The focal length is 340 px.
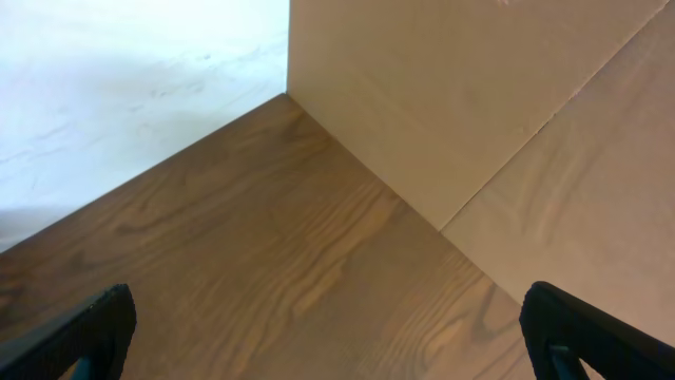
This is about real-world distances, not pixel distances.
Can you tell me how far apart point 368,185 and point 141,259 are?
390mm

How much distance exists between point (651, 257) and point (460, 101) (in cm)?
25.6

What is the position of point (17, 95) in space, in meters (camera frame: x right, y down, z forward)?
(-0.345, -0.101, 0.369)

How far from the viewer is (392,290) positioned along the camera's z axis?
1.765 feet

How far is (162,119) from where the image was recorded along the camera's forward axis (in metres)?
0.54

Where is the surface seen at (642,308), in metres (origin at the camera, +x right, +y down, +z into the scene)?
(0.355, 0.138, 0.390)

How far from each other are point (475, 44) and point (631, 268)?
0.985ft

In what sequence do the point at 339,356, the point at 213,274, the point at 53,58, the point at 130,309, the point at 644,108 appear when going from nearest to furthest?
the point at 130,309, the point at 644,108, the point at 53,58, the point at 339,356, the point at 213,274

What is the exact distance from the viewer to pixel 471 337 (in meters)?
0.52

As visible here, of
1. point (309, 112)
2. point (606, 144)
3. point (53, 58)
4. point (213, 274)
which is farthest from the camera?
point (309, 112)

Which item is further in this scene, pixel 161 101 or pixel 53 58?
pixel 161 101

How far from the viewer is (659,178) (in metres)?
0.31

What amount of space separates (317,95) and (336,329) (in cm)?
40.7

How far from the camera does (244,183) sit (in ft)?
1.98

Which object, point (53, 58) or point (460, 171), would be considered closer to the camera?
point (53, 58)

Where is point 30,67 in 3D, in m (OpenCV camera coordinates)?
(-0.322, -0.128, 0.358)

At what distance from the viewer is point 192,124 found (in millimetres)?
595

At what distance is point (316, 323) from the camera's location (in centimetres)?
49.9

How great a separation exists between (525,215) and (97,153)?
601 millimetres

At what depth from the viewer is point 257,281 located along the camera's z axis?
520 millimetres

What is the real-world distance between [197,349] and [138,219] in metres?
0.23

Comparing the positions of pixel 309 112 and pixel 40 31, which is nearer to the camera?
pixel 40 31

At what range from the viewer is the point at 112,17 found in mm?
382
